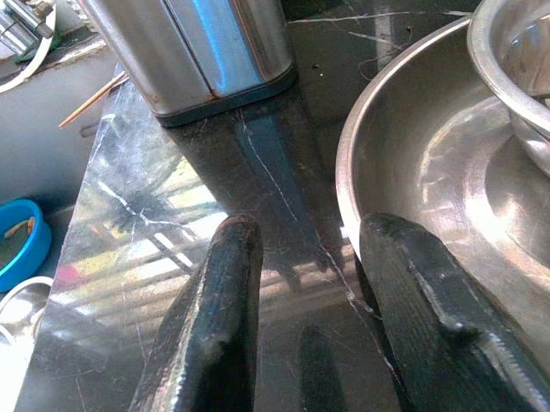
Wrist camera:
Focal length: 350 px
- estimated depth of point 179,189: 21 cm.
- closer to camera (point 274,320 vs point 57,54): Point 274,320.
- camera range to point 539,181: 14 cm.
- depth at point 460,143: 16 cm.
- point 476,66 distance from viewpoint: 11 cm.
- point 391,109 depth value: 15 cm.
